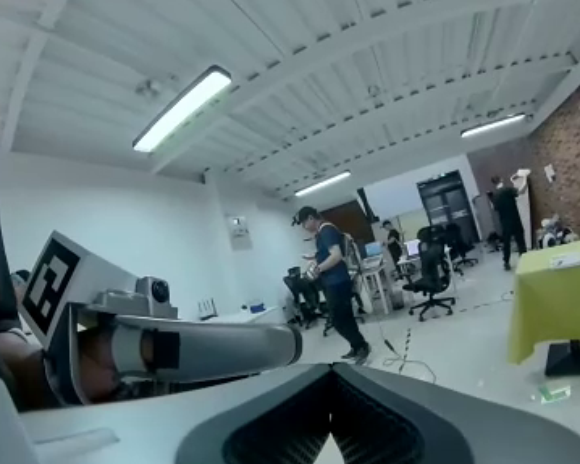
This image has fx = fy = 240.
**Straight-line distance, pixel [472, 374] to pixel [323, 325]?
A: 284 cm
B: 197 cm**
A

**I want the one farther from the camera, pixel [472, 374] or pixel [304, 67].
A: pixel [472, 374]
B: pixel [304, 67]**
B

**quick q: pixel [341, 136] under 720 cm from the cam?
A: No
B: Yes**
B

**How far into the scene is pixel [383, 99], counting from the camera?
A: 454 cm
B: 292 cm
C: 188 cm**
B

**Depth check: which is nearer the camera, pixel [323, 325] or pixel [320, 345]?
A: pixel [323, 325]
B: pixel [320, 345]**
B

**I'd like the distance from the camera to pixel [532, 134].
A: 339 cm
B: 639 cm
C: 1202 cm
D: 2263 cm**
A

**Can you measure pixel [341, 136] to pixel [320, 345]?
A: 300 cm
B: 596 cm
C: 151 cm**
A

